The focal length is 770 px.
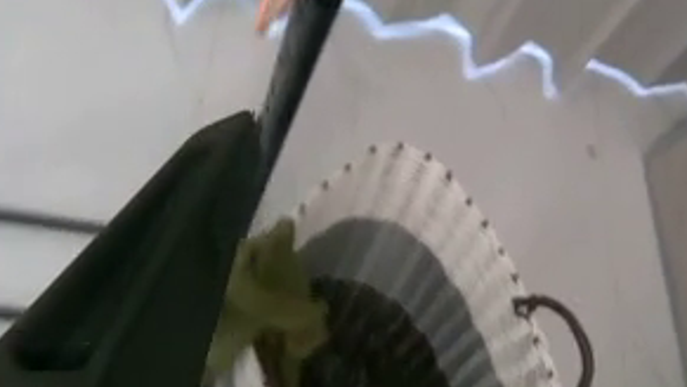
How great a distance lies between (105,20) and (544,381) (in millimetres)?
978

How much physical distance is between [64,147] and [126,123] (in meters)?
0.10

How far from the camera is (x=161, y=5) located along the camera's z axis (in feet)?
4.68

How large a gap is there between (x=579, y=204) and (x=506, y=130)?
8.22 inches

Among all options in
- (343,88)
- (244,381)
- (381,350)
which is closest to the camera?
(244,381)

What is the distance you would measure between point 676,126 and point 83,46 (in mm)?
1204

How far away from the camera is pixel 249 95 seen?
1393 mm

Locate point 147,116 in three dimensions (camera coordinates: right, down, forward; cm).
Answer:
(-31.2, -12.9, 133.1)

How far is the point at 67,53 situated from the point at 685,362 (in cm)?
122.1

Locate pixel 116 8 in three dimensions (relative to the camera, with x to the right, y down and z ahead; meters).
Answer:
(-0.384, -0.325, 1.402)

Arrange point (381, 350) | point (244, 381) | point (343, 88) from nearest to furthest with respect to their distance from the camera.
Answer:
point (244, 381) → point (381, 350) → point (343, 88)

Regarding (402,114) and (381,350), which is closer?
(381,350)

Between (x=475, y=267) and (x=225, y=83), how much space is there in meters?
0.65

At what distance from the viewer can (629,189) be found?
4.993 feet

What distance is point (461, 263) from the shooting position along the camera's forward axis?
37.62 inches

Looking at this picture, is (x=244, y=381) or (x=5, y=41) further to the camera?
(x=5, y=41)

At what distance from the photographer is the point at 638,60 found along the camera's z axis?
5.067ft

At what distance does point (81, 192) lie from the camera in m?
1.26

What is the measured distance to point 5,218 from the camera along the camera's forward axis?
1211 mm

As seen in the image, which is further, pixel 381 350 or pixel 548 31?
pixel 548 31

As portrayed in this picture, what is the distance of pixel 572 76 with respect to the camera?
5.096 feet

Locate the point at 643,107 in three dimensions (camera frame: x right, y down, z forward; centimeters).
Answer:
(67.7, -19.5, 162.3)

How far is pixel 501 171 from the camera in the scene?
1462mm
